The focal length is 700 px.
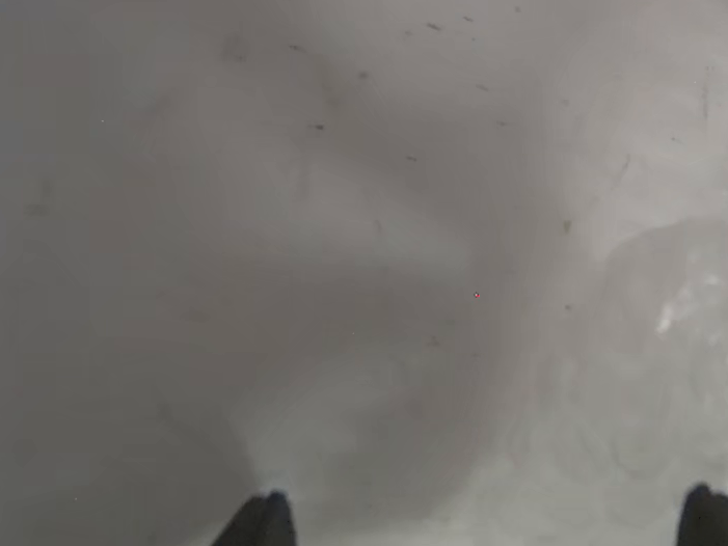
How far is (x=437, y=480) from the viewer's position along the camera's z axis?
0.126 m

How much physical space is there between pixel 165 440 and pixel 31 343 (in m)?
0.022

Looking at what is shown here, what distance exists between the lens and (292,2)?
0.099 metres

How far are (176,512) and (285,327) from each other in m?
0.027

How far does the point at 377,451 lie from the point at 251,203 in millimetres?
44

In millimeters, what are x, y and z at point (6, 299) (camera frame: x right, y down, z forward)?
(-43, 2, 97)

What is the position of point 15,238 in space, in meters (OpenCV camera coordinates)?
(-0.042, -0.005, 0.095)

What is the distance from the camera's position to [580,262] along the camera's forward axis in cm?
12.6

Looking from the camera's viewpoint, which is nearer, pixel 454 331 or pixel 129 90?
pixel 129 90

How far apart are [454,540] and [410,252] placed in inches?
1.91

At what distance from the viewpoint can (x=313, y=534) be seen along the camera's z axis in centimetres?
11.9

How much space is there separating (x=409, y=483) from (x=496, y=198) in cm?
4.6

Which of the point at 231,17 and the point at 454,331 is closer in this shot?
the point at 231,17

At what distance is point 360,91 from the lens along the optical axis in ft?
0.345

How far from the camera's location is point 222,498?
0.113m

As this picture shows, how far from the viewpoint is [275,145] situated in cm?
10.3

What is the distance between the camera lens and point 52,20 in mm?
90

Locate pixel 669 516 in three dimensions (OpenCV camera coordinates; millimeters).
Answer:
(61, 44, 140)

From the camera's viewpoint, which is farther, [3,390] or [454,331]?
[454,331]

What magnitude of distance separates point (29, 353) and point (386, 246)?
0.048 metres

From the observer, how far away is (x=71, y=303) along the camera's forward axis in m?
0.099
